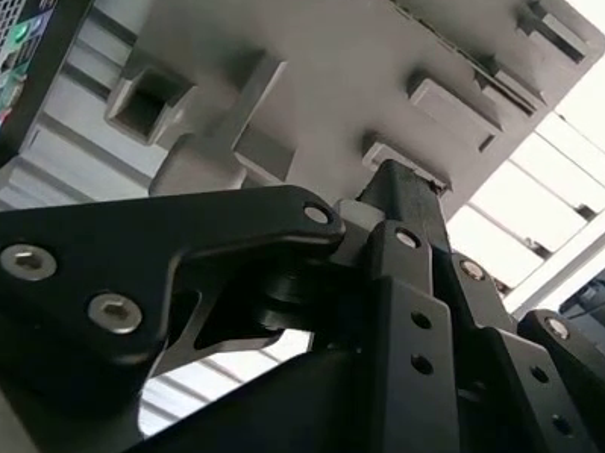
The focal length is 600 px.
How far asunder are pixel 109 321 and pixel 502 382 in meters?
0.058

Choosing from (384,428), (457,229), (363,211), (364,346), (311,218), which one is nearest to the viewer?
(384,428)

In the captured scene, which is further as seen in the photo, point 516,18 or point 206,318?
point 516,18

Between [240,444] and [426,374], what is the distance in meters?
0.029

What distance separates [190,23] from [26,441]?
0.997 ft

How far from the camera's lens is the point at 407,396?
77mm

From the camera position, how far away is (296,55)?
1.117 feet

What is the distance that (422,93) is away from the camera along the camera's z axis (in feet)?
1.084

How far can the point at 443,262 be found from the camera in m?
0.130

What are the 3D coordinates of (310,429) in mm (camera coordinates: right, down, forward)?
(1, 26, 77)

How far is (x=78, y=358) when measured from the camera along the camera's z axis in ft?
0.233

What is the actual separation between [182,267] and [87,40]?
12.17 inches

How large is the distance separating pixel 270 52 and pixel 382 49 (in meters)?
0.063

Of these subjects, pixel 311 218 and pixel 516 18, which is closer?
pixel 311 218

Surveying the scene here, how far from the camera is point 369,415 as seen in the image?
0.073 m

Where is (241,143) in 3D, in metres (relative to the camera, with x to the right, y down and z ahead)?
(-0.034, -0.047, 0.346)

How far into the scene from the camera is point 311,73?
1.130 feet

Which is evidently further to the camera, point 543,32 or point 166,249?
point 543,32

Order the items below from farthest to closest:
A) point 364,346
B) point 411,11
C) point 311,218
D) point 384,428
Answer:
point 411,11, point 311,218, point 364,346, point 384,428

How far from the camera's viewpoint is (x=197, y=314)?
102 millimetres

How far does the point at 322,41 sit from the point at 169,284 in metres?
0.274

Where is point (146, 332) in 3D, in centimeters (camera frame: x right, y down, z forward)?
(-1.9, 1.3, 7.6)

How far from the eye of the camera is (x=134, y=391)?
0.249 ft
